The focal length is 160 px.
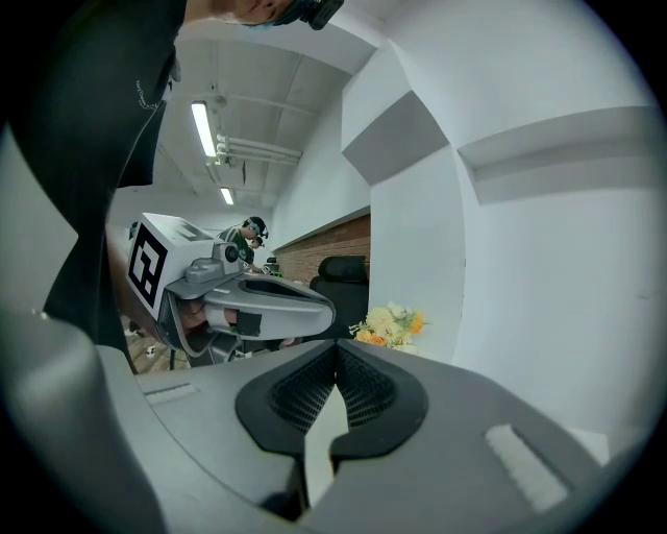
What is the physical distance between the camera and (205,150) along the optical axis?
5.998 ft

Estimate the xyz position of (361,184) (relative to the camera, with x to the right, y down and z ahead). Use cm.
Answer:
(15.2, -47.0, 86.6)

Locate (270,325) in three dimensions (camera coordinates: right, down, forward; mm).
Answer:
(-51, 49, 113)

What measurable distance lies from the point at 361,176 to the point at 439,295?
778 millimetres

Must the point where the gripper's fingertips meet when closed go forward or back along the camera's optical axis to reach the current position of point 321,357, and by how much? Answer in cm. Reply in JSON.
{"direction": "back", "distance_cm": 2.0}

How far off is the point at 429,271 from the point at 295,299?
1.503 feet

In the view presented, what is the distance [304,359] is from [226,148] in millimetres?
2968

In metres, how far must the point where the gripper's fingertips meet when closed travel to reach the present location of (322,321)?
0.024

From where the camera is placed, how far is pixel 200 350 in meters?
0.104

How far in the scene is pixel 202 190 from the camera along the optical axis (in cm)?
393.3

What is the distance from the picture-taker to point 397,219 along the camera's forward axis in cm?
56.7

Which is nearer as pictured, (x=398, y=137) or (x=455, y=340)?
(x=455, y=340)

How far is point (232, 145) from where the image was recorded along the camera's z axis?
178.6 centimetres

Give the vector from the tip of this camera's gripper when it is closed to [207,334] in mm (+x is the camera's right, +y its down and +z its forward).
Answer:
(-115, 15, 12)

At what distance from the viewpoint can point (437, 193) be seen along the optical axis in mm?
414

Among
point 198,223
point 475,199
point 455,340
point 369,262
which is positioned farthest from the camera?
point 198,223

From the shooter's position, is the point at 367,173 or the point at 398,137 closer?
the point at 398,137

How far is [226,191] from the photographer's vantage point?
11.934 ft

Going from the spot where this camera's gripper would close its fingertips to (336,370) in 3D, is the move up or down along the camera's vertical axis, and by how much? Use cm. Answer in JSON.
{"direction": "down", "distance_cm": 2.4}

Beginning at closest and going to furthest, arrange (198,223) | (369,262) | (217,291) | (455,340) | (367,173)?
(217,291)
(455,340)
(367,173)
(369,262)
(198,223)

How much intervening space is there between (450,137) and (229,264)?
0.662 m

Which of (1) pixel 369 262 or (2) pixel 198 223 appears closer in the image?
(1) pixel 369 262

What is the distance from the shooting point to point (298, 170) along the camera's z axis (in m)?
2.285

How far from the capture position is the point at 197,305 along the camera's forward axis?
9.9 centimetres

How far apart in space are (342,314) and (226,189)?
181.28 inches

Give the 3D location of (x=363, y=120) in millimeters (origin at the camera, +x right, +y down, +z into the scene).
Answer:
(109, -563, 488)

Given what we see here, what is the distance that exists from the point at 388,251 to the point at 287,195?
9.723 feet
